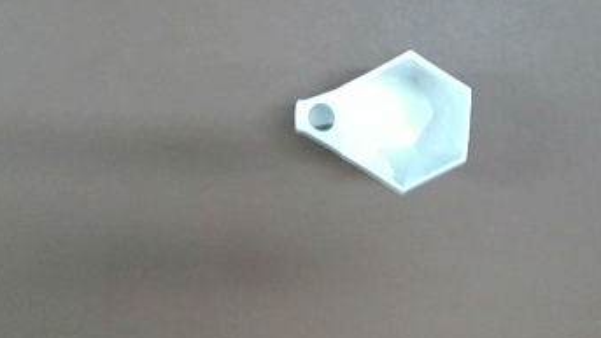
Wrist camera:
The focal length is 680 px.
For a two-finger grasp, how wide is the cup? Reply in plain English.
I'd say 4.0in.
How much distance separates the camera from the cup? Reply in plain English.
Somewhere near 19.5in.
